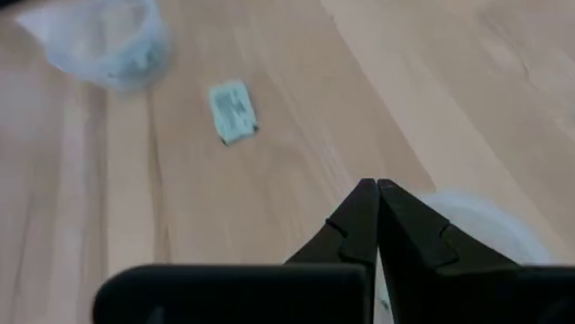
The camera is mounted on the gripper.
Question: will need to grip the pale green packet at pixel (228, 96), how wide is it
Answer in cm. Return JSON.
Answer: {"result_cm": 3.3}

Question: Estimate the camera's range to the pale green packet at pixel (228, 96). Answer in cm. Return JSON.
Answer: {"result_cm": 30.3}

